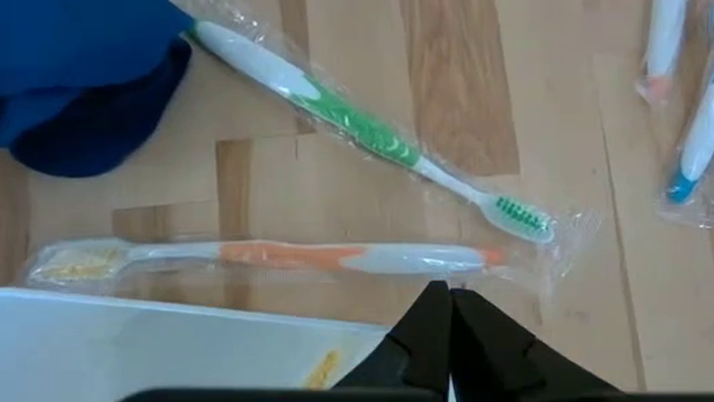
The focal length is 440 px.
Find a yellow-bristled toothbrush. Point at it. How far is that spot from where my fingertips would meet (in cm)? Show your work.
Where the fingertips would meet: at (450, 299), depth ≈ 10.9 cm
Yellow-bristled toothbrush: at (79, 261), depth ≈ 17.5 cm
Ahead = object depth - fingertip depth = 17.5 - 10.9 = 6.6 cm
Right of the fingertips ≈ -14.2 cm
Down from the fingertips ≈ -0.4 cm
Distance = √(ahead² + right² + down²) = √(6.6² + (-14.2)² + (-0.4)²) = 15.7 cm
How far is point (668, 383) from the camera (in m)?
0.195
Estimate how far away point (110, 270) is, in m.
0.176
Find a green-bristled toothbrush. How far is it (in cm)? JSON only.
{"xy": [261, 64], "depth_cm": 19.0}
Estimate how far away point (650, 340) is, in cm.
19.7
